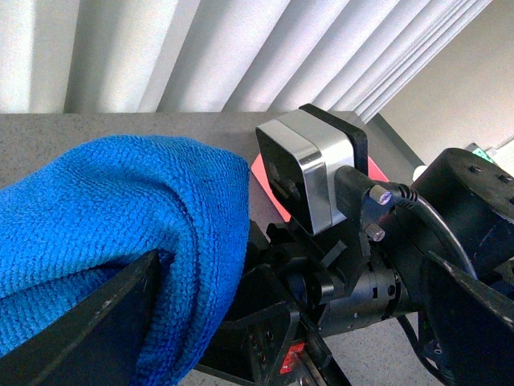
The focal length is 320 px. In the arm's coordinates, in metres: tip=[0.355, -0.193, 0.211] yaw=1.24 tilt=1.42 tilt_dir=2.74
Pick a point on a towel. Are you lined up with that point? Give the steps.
Towel: at (122, 197)
Where the gripper would land, going straight down: (196, 362)
Offset right in the picture ≈ -0.053 m
Offset up in the picture ≈ 0.010 m
Picture right, in the arm's axes = (cos(yaw), sin(yaw)) = (cos(1.24), sin(1.24)) = (0.325, 0.946)
Picture up, in the arm's axes = (-sin(yaw), cos(yaw)) = (-0.946, 0.325)
Move = offset right · picture right + offset up · picture up = -0.053 · (0.325, 0.946) + 0.010 · (-0.946, 0.325) = (-0.027, -0.047) m
New position = tip + move = (0.355, -0.193) + (-0.027, -0.047) = (0.328, -0.240) m
Length of the move = √((-0.027)² + (-0.047)²) = 0.054 m
Lined up (within 0.02 m)? 0.054 ≥ 0.02, so no
